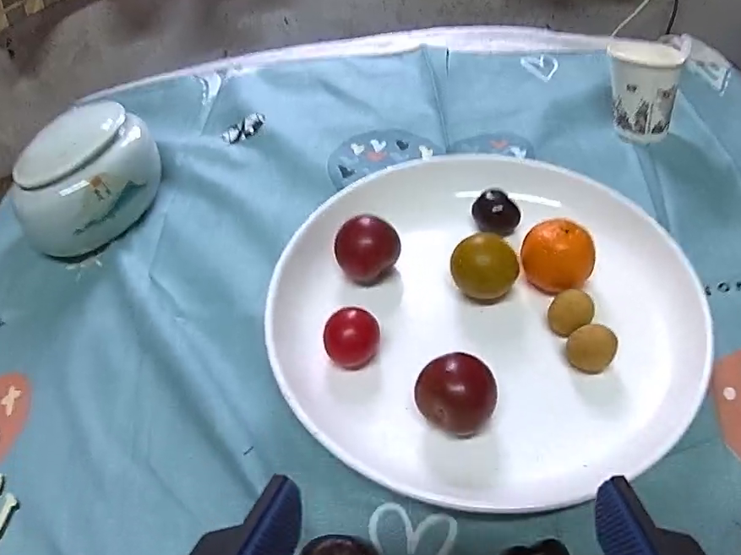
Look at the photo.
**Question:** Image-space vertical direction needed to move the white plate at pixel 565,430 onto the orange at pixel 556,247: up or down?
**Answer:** up

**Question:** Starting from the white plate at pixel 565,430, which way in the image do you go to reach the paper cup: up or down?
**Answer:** up

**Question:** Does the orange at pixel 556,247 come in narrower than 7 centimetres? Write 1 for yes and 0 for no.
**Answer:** 1

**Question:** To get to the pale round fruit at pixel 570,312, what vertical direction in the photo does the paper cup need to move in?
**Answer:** down

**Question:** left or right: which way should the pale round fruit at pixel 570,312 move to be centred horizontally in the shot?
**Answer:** left

